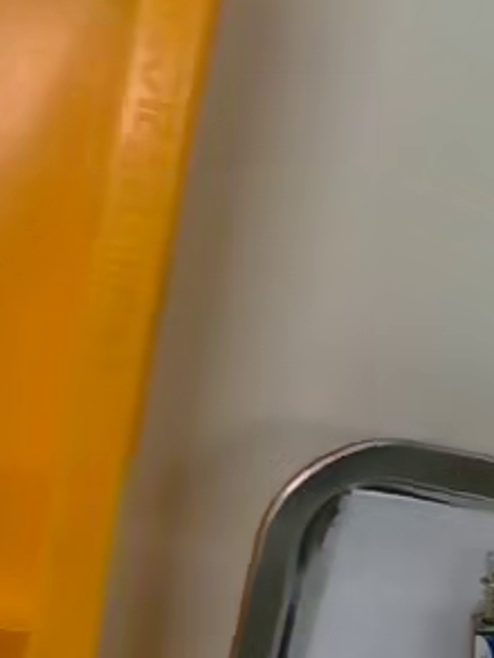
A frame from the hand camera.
Prompt: which one closer to camera, the surface at (x=19, y=288) or the surface at (x=158, y=55)?
Response: the surface at (x=158, y=55)

Prompt: Please report the distance between the lens and the surface at (x=50, y=64). Measure in inches.
Response: around 10.4in

Prompt: Which of the surface at (x=135, y=263) and the surface at (x=178, y=423) is at the greater distance from the camera?
Response: the surface at (x=178, y=423)

Prompt: I'd like to know the distance between the surface at (x=297, y=295) and the surface at (x=135, y=263). Measure in inches.
Response: around 3.2in

